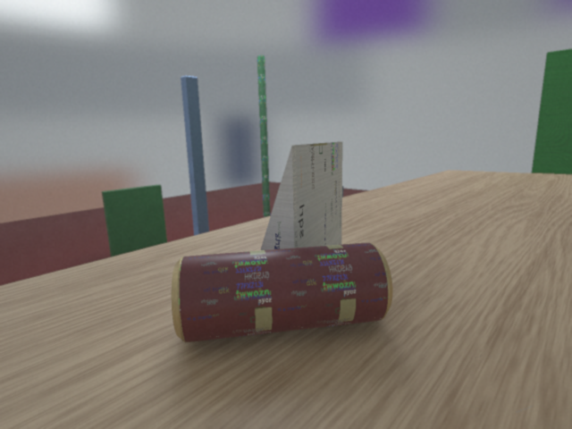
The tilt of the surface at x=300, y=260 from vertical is 63 deg.
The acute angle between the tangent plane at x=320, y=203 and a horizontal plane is 90 deg.
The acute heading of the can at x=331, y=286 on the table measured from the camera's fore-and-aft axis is 81 deg.
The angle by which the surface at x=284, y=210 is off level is 90 deg.
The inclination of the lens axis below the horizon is 12 deg.
